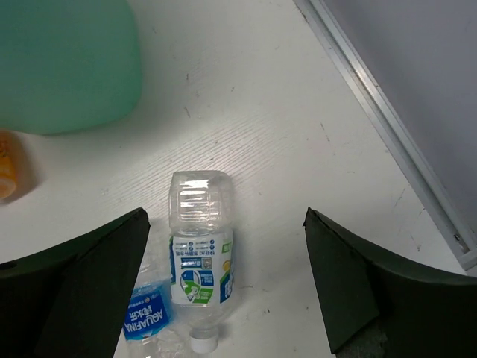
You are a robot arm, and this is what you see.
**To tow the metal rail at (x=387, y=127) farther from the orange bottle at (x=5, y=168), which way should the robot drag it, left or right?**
right

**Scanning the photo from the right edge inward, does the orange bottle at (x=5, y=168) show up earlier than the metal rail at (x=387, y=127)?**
no

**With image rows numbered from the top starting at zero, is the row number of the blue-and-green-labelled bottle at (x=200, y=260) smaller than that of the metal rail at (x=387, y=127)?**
no

